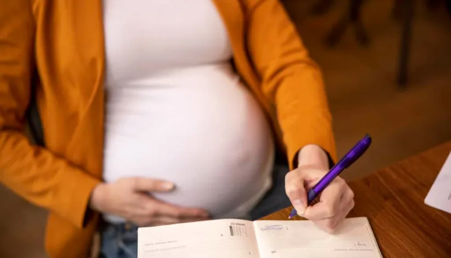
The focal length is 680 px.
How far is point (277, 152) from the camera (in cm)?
111.8
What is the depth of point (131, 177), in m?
0.977
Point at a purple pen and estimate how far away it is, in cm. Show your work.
Position in the image: (337, 169)
Endpoints: (288, 217), (370, 137)
Apparent span = √((370 − 288)² + (217 − 137)²) = 115 px
Physical span ≈ 13.5 cm
Depth = focal length × physical span ÷ apparent span = 680 × 13.5 ÷ 115 = 79.8 cm
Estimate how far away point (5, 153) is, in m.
0.959
